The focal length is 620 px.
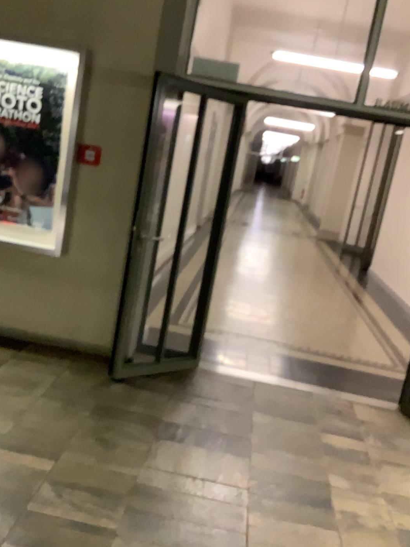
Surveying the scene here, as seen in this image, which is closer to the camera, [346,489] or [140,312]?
[346,489]

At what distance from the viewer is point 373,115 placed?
4596 mm

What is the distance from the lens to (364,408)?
4671 millimetres

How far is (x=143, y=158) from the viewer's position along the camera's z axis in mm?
4368

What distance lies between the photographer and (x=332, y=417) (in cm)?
441

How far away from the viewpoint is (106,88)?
174 inches

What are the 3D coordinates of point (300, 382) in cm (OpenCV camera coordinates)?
(75, 86, 495)

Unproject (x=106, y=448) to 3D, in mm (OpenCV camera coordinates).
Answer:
(-545, 964, 3424)

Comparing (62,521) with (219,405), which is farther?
(219,405)

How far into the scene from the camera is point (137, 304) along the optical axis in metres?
4.34

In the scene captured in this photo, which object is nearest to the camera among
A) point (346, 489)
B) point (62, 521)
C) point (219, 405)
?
point (62, 521)

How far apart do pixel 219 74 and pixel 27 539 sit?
3.62 meters

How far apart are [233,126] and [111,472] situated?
275 centimetres

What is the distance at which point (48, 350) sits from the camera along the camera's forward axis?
4.72 meters

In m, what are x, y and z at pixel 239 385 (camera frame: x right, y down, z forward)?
(0.26, 0.84, 4.71)

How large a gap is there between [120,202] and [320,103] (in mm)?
1617

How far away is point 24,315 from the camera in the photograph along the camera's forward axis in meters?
4.80

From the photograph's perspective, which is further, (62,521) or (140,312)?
(140,312)

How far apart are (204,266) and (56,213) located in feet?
3.90

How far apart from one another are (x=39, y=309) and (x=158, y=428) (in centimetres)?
155

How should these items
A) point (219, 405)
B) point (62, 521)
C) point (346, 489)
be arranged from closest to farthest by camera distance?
1. point (62, 521)
2. point (346, 489)
3. point (219, 405)

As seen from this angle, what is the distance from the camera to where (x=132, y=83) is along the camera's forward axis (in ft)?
14.5

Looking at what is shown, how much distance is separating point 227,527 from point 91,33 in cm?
335
